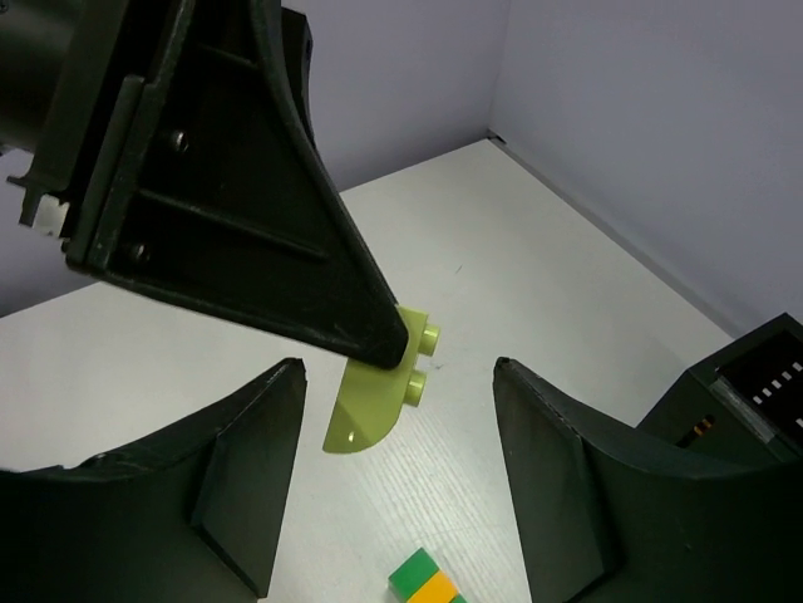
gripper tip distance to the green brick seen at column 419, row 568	10.1 inches
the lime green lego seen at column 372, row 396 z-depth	5.6 inches
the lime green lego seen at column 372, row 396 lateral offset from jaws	left 0.3 inches
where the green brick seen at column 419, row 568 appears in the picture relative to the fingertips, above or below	below
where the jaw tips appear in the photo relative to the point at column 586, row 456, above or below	above
